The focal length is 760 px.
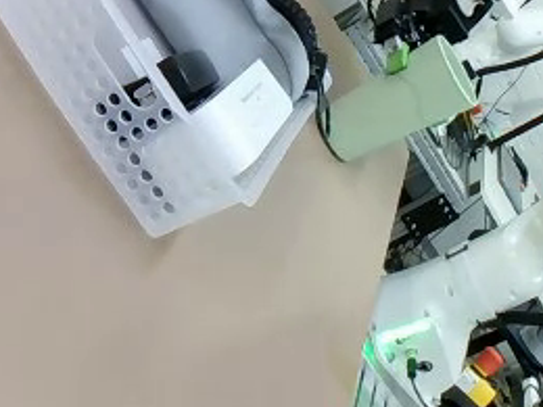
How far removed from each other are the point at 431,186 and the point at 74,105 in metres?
1.831

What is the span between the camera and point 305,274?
0.638 m

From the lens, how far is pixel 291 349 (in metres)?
0.556

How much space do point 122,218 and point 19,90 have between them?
98 millimetres

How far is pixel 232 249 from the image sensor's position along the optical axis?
1.819 ft

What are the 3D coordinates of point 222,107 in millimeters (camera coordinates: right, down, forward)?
(-31, -60, 468)

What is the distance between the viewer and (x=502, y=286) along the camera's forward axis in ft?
3.161

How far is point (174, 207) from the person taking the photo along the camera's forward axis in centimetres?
45.5

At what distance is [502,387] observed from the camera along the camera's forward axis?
121.0 centimetres

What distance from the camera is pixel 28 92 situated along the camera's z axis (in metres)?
0.430

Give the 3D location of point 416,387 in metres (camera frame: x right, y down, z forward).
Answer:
(0.203, 0.261, 1.037)

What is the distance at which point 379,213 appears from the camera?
0.864 m

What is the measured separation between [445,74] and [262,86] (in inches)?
12.91

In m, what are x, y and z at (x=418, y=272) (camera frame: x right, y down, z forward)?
(0.202, 0.095, 1.027)

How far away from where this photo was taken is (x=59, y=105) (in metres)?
0.446
